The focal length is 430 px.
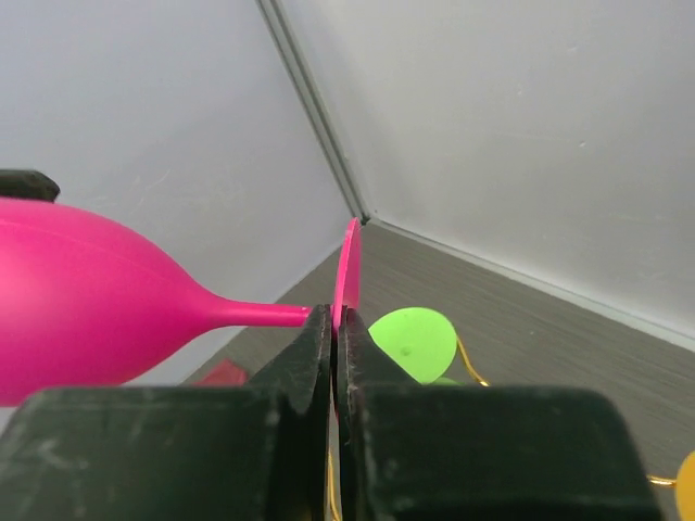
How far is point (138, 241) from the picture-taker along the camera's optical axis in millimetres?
163

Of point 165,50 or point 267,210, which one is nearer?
point 165,50

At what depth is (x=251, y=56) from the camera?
2.316ft

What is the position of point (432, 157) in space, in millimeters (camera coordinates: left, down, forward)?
(-141, -166, 658)

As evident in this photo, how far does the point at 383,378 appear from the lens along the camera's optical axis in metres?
0.085

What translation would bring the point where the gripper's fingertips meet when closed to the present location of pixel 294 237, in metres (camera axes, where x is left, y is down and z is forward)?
(0.094, -0.076, 0.734)

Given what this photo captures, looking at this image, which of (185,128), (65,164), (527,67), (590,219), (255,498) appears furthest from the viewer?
(185,128)

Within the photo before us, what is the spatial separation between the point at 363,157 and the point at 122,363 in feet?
2.332

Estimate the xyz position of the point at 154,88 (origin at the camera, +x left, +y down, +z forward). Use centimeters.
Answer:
(28.2, -26.7, 63.8)

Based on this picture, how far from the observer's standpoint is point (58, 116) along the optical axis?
0.579 meters

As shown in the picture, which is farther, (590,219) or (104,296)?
(590,219)

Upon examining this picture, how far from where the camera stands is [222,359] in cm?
75.0

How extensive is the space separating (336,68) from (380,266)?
347 millimetres

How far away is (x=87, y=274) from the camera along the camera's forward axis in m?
0.147

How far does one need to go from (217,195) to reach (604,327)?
0.629 metres

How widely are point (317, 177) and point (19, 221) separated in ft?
2.428

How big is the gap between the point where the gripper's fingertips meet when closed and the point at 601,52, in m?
0.397

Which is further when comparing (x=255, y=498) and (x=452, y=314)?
(x=452, y=314)

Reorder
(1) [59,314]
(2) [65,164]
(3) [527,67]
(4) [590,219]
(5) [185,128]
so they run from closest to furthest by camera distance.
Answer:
(1) [59,314], (3) [527,67], (4) [590,219], (2) [65,164], (5) [185,128]

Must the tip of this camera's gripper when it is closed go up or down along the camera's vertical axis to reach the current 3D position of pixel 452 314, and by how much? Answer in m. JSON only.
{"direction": "down", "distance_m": 0.057}

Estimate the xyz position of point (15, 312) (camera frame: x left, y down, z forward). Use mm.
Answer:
(106, 15, 137)

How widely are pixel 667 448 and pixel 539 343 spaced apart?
172 mm

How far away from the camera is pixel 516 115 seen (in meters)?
0.495

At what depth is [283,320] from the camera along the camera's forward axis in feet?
0.516

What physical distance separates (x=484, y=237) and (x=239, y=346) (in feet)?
1.537

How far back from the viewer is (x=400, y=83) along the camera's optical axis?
605mm

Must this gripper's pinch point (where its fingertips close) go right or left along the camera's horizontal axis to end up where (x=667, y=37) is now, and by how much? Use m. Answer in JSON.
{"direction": "right", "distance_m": 0.265}
